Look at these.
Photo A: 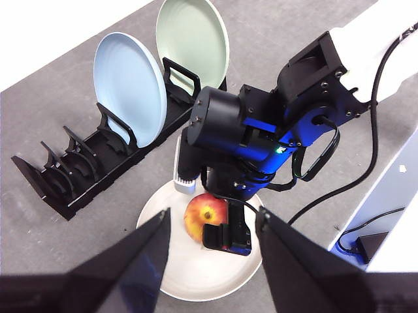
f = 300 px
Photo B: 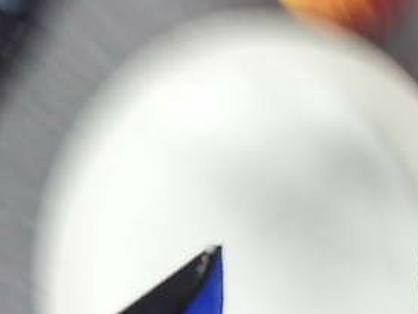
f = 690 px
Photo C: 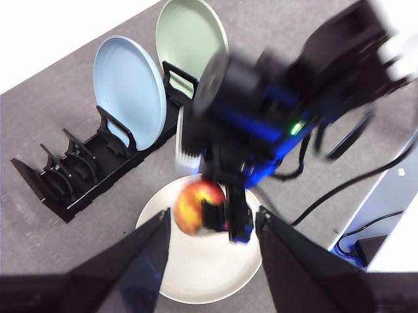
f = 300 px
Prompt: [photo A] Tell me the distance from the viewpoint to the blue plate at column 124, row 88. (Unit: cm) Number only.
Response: 55.8

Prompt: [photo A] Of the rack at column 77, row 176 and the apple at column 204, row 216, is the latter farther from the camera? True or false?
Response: false

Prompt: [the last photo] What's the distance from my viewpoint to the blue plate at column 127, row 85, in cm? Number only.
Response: 54.7

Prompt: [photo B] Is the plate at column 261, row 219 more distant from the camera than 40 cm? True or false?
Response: false

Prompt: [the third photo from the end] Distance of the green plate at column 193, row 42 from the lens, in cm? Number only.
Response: 58.9

